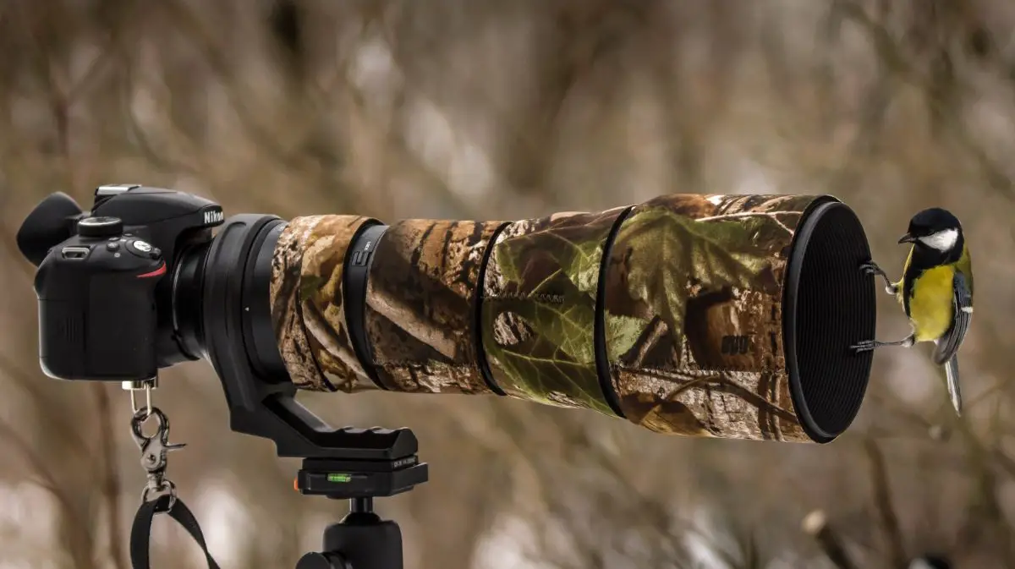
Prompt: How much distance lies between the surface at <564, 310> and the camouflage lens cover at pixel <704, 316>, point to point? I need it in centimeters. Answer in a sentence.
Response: A string stretched from the surface at <564, 310> to the camouflage lens cover at pixel <704, 316> would measure 8.0cm.

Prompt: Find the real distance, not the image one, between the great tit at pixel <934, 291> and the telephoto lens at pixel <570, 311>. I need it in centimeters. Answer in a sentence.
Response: distance from the great tit at pixel <934, 291> to the telephoto lens at pixel <570, 311> is roughly 19.6cm

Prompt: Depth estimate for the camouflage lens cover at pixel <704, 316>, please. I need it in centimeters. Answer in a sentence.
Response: The camera is separated from the camouflage lens cover at pixel <704, 316> by 86.8cm.

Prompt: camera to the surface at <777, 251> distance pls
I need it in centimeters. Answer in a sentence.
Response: Looking through the camera, the surface at <777, 251> is about 85.1cm away.

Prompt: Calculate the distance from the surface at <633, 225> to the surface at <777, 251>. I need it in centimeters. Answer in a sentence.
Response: A string stretched from the surface at <633, 225> to the surface at <777, 251> would measure 8.4cm.

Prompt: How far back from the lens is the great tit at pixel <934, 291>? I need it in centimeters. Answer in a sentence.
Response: The great tit at pixel <934, 291> appears at a camera distance of 94.5cm.

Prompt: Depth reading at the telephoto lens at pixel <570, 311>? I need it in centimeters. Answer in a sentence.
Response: The camera sees the telephoto lens at pixel <570, 311> at a depth of 91.1cm.

